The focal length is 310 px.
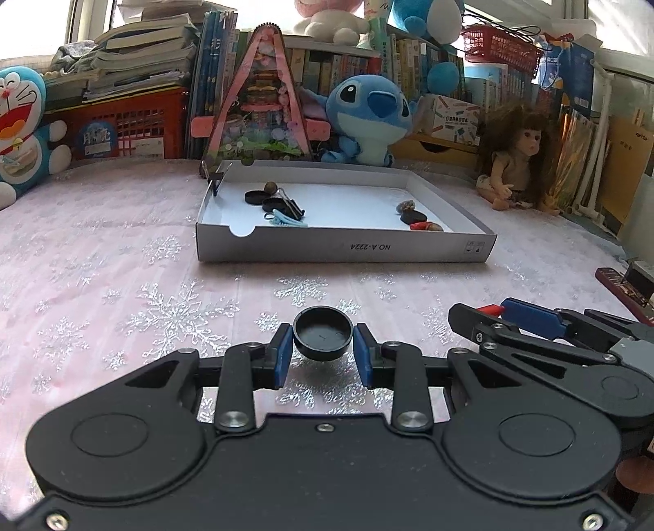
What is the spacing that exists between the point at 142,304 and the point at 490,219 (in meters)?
0.483

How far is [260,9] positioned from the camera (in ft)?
1.780

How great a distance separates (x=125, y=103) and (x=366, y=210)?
470 millimetres

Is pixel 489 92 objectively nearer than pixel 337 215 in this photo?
No

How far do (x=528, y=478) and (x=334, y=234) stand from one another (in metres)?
0.227

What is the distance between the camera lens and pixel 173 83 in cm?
40.5

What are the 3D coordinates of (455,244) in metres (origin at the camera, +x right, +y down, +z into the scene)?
(0.131, -0.013, 0.287)

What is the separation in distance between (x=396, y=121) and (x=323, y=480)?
1.626 feet

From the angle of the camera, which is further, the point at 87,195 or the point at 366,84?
the point at 366,84

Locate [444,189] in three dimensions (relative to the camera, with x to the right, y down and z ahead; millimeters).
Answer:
(218, -125, 521)

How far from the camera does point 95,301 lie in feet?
0.590

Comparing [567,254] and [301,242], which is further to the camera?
[567,254]

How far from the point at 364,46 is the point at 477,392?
695 mm

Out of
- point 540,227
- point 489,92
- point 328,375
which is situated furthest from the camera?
point 489,92

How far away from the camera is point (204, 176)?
42.0cm

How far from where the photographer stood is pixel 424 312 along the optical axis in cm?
22.8

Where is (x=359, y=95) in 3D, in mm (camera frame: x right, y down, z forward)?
(54, -253, 426)

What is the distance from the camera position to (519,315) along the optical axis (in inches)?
7.23

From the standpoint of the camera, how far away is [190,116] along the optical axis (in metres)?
0.482

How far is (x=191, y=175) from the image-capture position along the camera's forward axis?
1.398 ft

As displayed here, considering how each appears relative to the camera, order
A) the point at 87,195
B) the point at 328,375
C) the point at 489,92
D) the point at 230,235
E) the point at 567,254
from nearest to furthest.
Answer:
the point at 328,375 < the point at 230,235 < the point at 87,195 < the point at 567,254 < the point at 489,92

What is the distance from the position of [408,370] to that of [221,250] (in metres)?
0.194

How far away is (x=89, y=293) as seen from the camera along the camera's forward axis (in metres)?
0.185
